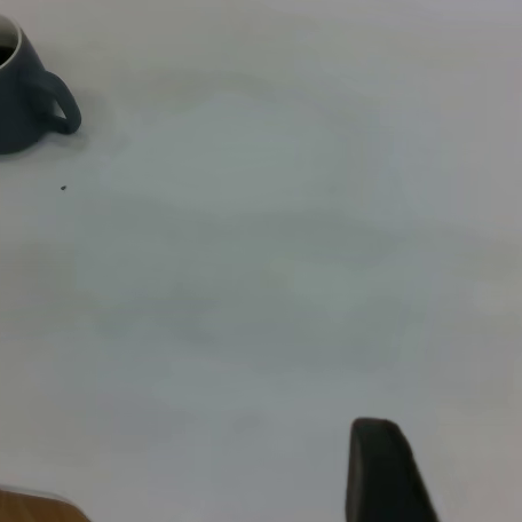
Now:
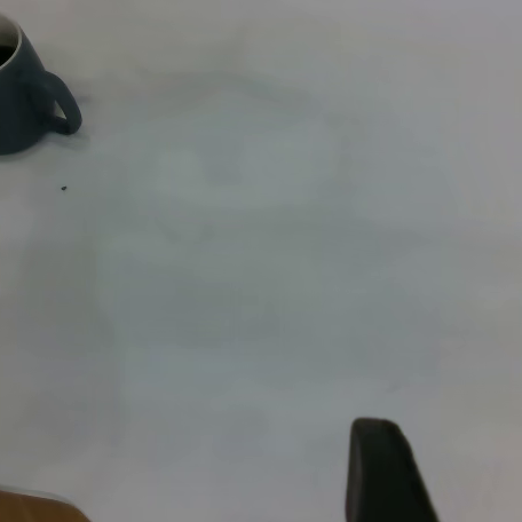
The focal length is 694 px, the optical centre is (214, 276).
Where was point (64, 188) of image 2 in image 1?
[63, 188]
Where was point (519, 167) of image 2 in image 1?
[518, 168]
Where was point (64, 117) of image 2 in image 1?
[64, 116]
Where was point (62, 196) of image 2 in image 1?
[61, 196]
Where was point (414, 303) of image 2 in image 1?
[413, 303]
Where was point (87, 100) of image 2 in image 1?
[87, 99]
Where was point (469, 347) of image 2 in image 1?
[468, 347]
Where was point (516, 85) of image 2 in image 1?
[516, 85]
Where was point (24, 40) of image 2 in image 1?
[24, 40]
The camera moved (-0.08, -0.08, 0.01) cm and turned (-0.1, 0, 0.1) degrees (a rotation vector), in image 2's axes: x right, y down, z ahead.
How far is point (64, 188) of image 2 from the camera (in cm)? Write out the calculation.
Match in image 1: (63, 188)
Lens distortion: small
Corrected for the turn = (63, 188) rotated by (0.1, 0, -0.1) degrees = (63, 187)
Disparity in x = 63 − 64 = -1 px, too small to triangulate
Estimated depth ≈ 59.8 cm
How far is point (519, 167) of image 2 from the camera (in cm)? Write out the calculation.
Match in image 1: (518, 168)
Lens distortion: small
Corrected for the turn = (518, 168) rotated by (0.1, 0, -0.1) degrees = (518, 166)
Disparity in x = 518 − 519 = -1 px, too small to triangulate
Estimated depth ≈ 58.8 cm
